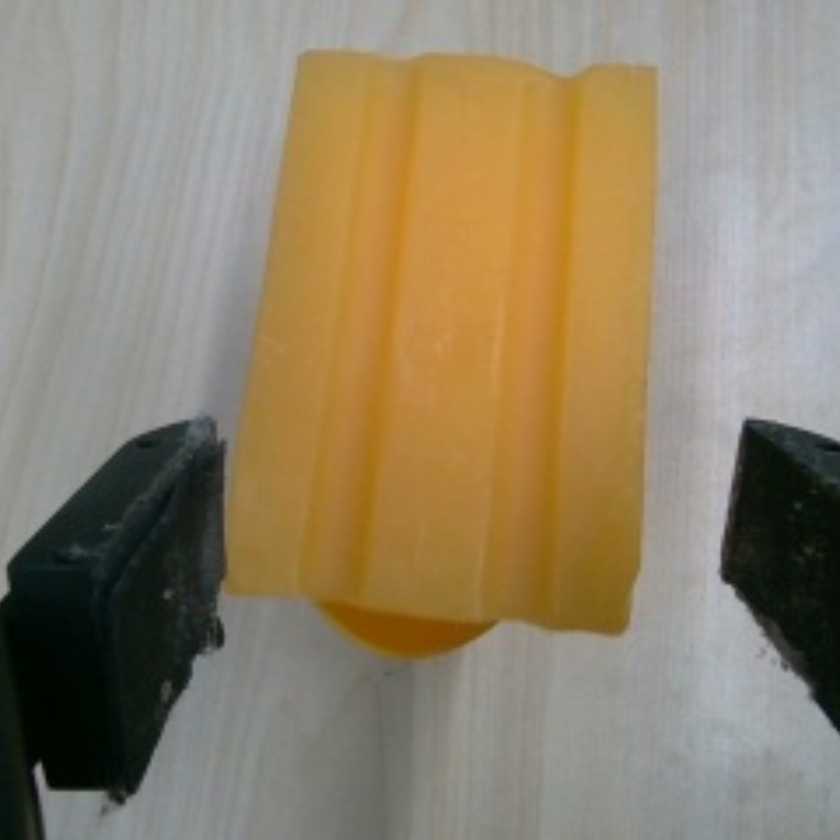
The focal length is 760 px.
[request] Could a parallel gripper set to 15 centimeters close around the block? Answer yes or no.
[reply] yes
[request] Report the depth value at the block. Reply in plain English.
[reply] 13.3 centimeters or so.
[request] length the block please
Reply in plain English.
[reply] It comes to about 11.6 centimeters.
